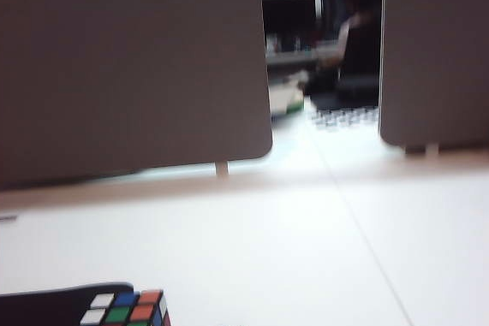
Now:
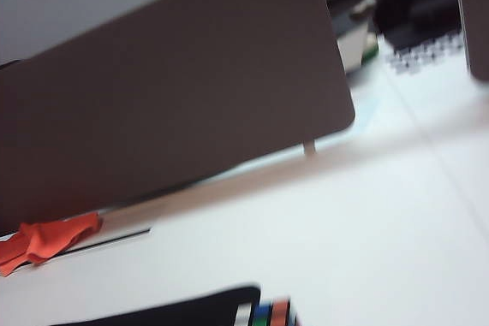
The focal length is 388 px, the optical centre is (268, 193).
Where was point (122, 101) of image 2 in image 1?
[23, 68]
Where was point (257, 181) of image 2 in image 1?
[159, 190]
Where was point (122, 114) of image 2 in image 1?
[20, 83]
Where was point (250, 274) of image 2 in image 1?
[125, 274]
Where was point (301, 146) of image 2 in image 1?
[214, 166]
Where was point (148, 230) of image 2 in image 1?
[13, 218]
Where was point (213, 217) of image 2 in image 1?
[98, 215]
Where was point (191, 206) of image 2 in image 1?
[75, 202]
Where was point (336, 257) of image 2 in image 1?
[227, 268]
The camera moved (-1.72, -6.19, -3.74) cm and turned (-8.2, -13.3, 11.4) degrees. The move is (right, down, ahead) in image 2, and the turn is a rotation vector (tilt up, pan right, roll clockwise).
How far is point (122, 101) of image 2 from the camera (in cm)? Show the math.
In image 1: (23, 68)
Lens distortion: small
Corrected for the turn = (23, 68) rotated by (8.2, 13.3, -11.4) degrees = (104, 62)
Disparity in y = 62 - 101 = -39 px
Pixels from centre = 62 - 193 = -131 px
Depth = (focal length * move down - pixels from centre * move ahead) / disparity = (388 * (-6.19) - (-131) * (-3.74)) / (-39) = (-2401.72 - 489.94) / (-39) = -2891.66 / (-39) = 74.1 cm
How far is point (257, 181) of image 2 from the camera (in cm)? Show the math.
In image 1: (159, 190)
Lens distortion: small
Corrected for the turn = (159, 190) rotated by (8.2, 13.3, -11.4) degrees = (247, 148)
Disparity in y = 148 - 181 = -33 px
Pixels from centre = 148 - 193 = -45 px
Depth = (focal length * move down - pixels from centre * move ahead) / disparity = (388 * (-6.19) - (-45) * (-3.74)) / (-33) = (-2401.72 - 168.3) / (-33) = -2570.02 / (-33) = 77.9 cm
